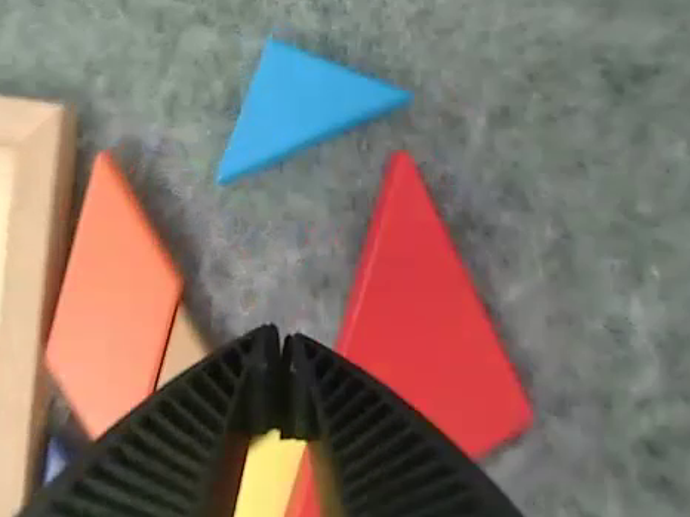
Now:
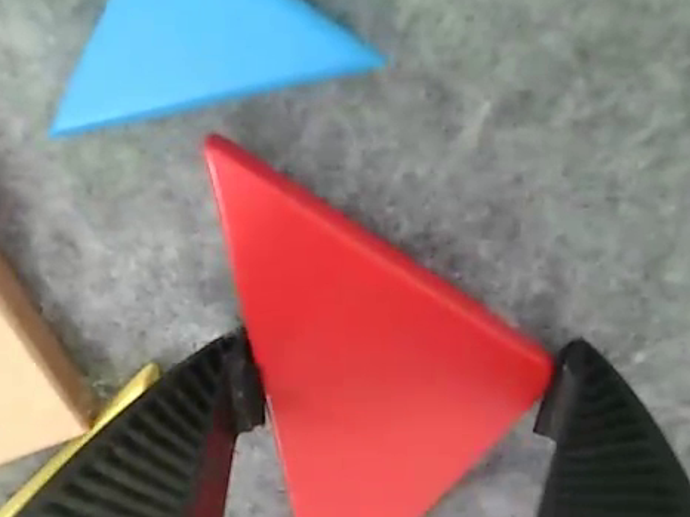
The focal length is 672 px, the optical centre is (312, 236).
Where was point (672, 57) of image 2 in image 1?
[586, 66]
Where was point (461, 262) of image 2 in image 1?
[493, 232]
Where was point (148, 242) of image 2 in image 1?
[276, 259]
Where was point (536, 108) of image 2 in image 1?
[514, 115]
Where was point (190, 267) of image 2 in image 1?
[305, 273]
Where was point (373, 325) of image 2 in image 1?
[444, 275]
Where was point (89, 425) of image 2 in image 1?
hidden
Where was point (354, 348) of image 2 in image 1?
[435, 297]
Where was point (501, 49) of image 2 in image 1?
[481, 84]
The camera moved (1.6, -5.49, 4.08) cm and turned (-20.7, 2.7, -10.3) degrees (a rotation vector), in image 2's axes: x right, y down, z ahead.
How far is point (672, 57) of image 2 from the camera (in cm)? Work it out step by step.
In image 1: (586, 66)
Lens distortion: small
Corrected for the turn = (586, 66) rotated by (20.7, -2.7, 10.3) degrees = (644, -162)
Parallax in y = -162 - 57 = -219 px
Pixels from centre = -162 - 236 = -398 px
Depth = (focal length * move down - pixels from centre * move ahead) / parallax = (672 * (-5.49) - (-398) * 4.08) / (-219) = (-3689.28 - (-1623.84)) / (-219) = -2065.44 / (-219) = 9.4 cm
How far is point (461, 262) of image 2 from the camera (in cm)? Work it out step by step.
In image 1: (493, 232)
Lens distortion: small
Corrected for the turn = (493, 232) rotated by (20.7, -2.7, 10.3) degrees = (490, 13)
Parallax in y = 13 - 262 = -249 px
Pixels from centre = 13 - 236 = -223 px
Depth = (focal length * move down - pixels from centre * move ahead) / parallax = (672 * (-5.49) - (-223) * 4.08) / (-249) = (-3689.28 - (-909.84)) / (-249) = -2779.44 / (-249) = 11.2 cm
